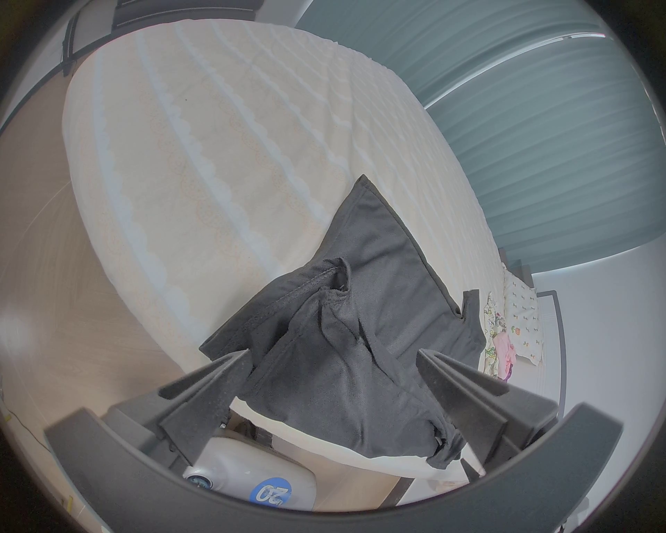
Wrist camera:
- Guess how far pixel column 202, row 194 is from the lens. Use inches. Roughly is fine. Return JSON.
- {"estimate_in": 5}
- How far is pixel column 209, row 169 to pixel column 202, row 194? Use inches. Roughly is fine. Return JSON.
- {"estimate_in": 1}
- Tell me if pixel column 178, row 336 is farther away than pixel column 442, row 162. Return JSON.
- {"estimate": false}
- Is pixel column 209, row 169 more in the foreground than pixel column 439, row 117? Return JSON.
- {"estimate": true}
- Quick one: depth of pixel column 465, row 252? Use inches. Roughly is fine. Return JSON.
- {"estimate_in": 19}
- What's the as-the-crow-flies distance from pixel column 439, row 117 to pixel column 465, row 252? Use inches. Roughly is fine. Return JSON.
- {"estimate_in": 51}
